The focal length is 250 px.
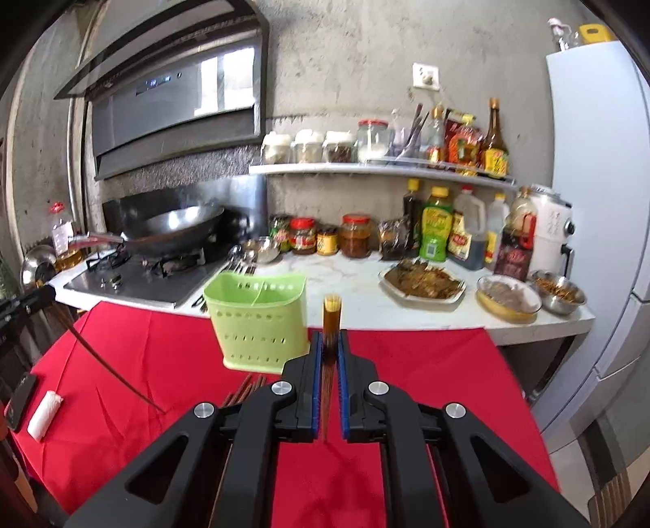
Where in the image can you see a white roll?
(44, 414)

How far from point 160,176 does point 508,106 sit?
1.345 meters

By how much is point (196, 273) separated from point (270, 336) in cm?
46.3

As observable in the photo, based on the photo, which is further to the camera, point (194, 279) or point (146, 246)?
point (194, 279)

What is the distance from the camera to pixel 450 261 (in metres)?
0.767

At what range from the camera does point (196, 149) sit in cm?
69.4

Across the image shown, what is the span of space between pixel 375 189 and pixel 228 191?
50.2 centimetres

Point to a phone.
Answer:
(18, 396)

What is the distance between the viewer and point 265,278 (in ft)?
1.258

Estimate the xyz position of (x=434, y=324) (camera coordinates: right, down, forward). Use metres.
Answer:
(0.217, 0.096, 0.474)

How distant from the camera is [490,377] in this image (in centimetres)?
32.5

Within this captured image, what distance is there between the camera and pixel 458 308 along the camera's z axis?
526mm

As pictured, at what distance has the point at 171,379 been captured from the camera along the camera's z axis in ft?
1.069

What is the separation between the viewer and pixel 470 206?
675 millimetres

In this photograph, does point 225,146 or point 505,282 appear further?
point 225,146

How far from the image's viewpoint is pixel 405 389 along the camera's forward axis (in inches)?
13.00

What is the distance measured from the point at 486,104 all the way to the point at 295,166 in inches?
27.46

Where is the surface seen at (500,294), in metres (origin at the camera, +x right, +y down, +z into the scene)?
(0.411, 0.040, 0.496)

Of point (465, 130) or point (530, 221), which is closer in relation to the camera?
point (530, 221)
